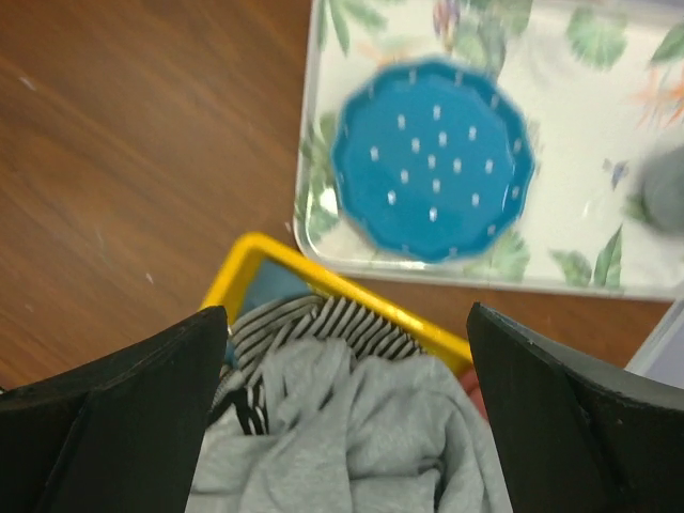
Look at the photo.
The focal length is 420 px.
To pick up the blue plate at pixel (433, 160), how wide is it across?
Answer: 19.1 cm.
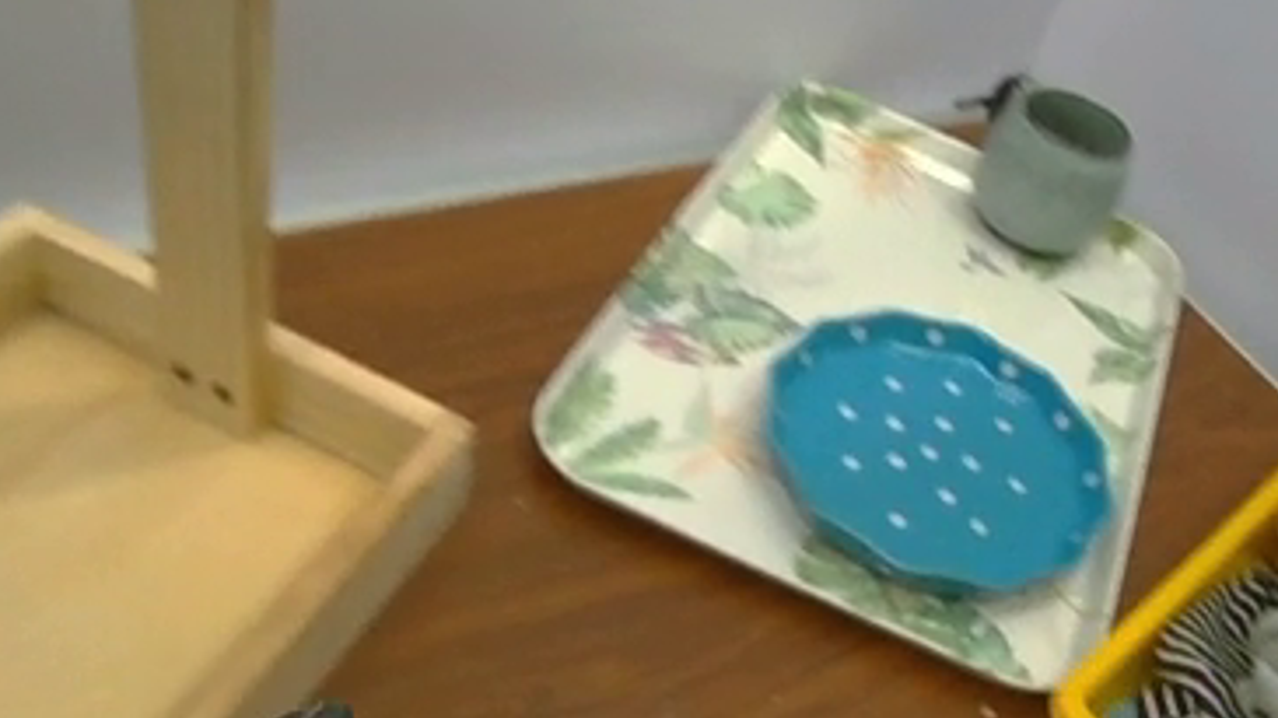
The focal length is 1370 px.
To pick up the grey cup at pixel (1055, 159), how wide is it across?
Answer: 9.3 cm.
